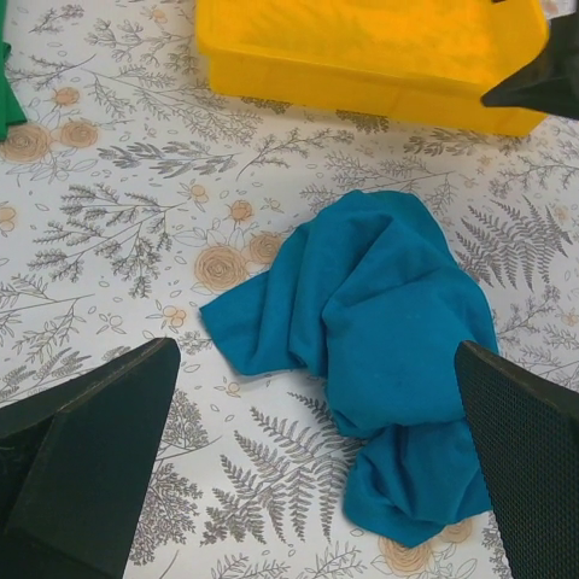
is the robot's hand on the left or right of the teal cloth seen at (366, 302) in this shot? left
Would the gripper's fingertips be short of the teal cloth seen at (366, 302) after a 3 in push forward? yes
